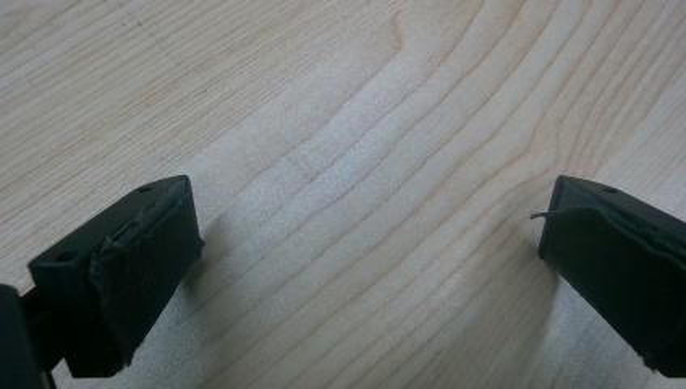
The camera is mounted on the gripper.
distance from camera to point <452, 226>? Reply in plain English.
About 98 millimetres.
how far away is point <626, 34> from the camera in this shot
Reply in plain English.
Point <626, 34> sits about 127 millimetres away.
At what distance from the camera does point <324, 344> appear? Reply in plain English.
Maybe 86 millimetres.
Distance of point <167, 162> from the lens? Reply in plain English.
Somewhere near 105 millimetres.
